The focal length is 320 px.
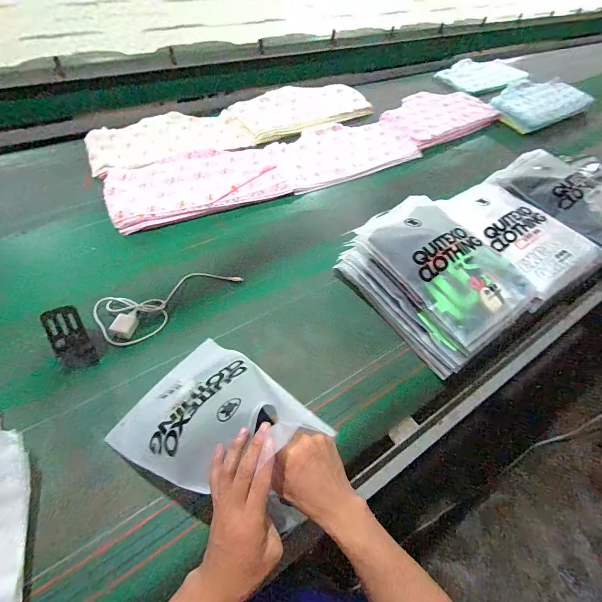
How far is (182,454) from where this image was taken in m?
0.437

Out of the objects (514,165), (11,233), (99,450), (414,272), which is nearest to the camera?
(99,450)

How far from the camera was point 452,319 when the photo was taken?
24.01 inches

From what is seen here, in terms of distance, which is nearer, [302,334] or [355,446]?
[355,446]

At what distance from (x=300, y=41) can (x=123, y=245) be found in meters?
1.561

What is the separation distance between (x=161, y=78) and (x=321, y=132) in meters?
0.940

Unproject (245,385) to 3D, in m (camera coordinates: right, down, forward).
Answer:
(-0.080, 0.121, 0.467)

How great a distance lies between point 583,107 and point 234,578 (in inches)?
85.03

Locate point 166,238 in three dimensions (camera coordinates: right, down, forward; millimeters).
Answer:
(-350, -163, 846)

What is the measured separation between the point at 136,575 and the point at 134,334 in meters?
0.400

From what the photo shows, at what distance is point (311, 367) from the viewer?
0.634 m

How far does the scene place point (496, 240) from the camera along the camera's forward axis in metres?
0.759

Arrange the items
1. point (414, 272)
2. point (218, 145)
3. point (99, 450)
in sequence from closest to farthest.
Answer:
point (99, 450)
point (414, 272)
point (218, 145)

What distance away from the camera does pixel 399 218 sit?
2.406 ft

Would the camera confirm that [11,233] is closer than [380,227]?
No

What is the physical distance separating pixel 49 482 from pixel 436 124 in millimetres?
1565

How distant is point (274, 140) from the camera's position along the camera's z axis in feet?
3.697

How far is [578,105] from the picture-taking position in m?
1.476

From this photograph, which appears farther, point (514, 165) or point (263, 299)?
point (514, 165)

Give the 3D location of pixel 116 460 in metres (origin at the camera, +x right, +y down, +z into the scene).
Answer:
(-0.303, 0.261, 0.531)

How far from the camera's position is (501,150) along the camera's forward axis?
119.0 centimetres

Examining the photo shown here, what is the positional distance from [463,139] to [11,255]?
58.92 inches

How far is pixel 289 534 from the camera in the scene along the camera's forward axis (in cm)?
39.4
